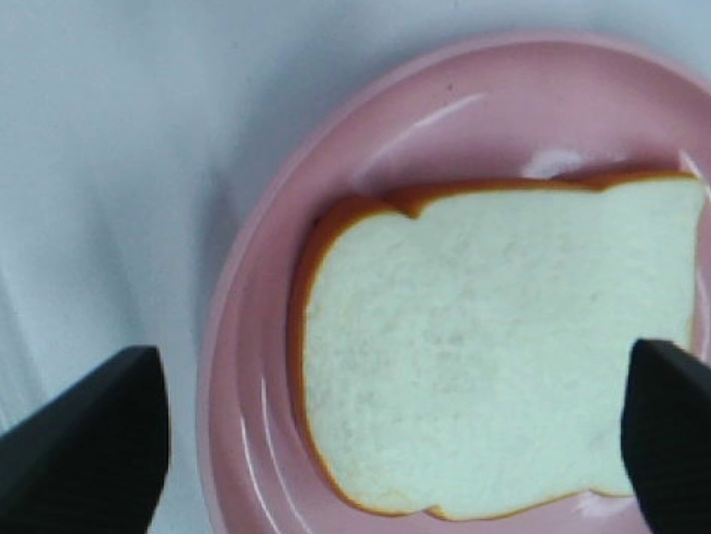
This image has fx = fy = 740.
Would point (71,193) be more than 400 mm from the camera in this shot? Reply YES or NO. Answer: NO
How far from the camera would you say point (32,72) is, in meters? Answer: about 0.206 m
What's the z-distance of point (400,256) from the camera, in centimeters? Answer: about 21.4 cm
